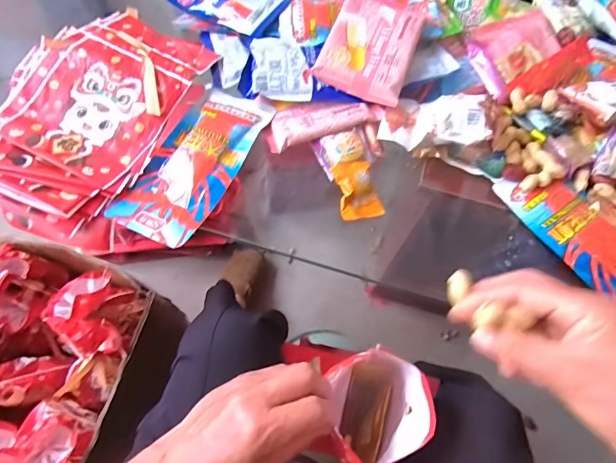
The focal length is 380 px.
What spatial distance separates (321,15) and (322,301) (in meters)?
0.594

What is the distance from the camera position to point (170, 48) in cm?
47.0

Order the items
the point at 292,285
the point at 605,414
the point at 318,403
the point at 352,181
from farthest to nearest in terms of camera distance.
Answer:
the point at 292,285 → the point at 352,181 → the point at 318,403 → the point at 605,414

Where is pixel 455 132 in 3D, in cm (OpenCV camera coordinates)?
(15.6, -10.5, 40.7)

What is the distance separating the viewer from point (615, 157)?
415mm

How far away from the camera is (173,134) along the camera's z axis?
43.3 centimetres

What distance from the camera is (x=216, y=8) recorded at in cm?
51.8

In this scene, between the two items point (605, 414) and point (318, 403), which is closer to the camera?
point (605, 414)

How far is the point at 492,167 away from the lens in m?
0.440

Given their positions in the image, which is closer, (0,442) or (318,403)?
(318,403)

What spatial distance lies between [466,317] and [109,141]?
0.404 m

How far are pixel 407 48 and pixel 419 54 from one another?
37 millimetres

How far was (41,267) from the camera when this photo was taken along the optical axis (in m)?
0.579

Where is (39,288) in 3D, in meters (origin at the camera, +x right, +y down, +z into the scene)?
(-0.395, 0.084, 0.565)

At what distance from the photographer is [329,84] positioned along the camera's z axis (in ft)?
1.467

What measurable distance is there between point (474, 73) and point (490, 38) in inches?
2.38

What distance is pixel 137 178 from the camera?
0.417 metres

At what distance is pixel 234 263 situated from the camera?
0.844 metres

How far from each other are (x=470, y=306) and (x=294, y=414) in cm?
14.3

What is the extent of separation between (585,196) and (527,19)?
24.5 cm

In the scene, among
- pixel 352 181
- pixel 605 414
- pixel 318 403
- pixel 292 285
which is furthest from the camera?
pixel 292 285

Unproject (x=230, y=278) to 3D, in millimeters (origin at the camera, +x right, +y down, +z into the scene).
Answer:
(-171, 103, 844)

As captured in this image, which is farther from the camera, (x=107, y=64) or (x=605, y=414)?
(x=107, y=64)
